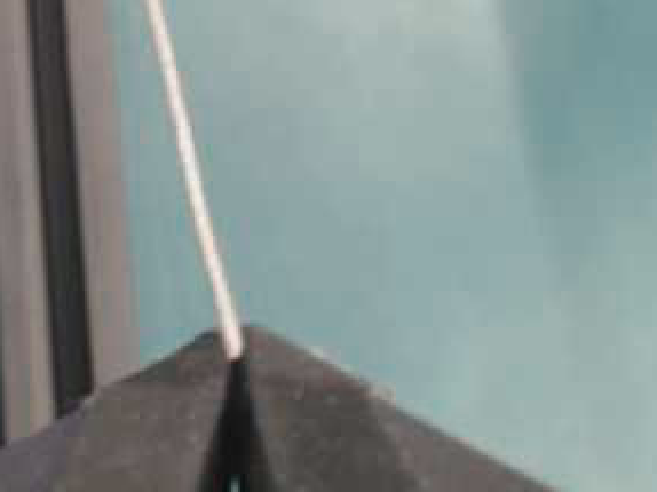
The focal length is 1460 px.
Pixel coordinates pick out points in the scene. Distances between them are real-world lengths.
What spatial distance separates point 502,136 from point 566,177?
0.049 feet

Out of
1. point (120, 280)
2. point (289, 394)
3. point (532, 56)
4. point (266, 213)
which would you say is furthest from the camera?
point (532, 56)

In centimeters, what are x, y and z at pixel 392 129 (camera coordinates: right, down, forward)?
(1.2, -2.2, 27.5)

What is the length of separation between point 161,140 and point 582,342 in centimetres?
8.6

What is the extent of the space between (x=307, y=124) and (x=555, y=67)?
0.06 m

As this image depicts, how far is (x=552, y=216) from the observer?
11.07 inches

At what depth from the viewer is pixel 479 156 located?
28.0 centimetres

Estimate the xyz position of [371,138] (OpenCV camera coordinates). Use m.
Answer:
(0.008, -0.020, 0.272)

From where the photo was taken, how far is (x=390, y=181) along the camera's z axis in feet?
0.89

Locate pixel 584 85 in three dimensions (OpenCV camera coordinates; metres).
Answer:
(0.050, -0.032, 0.296)

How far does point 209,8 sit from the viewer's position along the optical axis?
0.27 m

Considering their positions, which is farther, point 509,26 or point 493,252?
point 509,26

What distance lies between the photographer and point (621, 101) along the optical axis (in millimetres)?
298

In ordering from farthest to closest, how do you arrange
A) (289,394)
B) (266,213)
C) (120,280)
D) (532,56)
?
(532,56) → (266,213) → (120,280) → (289,394)

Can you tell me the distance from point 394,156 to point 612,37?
60 mm

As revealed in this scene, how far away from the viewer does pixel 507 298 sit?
0.887 ft

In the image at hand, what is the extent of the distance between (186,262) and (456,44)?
75 millimetres

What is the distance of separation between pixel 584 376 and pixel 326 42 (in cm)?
7.8

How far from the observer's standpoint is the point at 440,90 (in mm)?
282

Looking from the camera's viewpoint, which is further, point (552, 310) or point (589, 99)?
point (589, 99)

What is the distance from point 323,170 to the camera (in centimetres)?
26.6

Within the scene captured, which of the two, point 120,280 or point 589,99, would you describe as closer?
point 120,280

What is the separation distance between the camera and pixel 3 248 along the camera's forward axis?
197 mm
